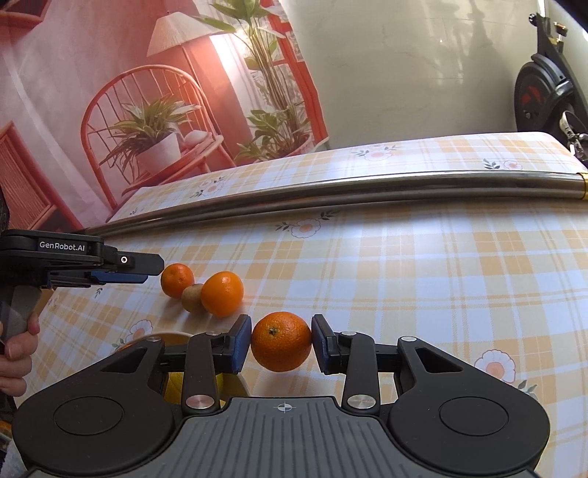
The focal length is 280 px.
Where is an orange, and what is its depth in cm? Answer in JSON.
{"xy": [281, 341], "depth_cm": 12.7}
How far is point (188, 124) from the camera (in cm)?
74.5
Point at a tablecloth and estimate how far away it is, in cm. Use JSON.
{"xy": [423, 279], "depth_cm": 18.8}
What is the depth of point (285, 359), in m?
0.127
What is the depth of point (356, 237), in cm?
24.5
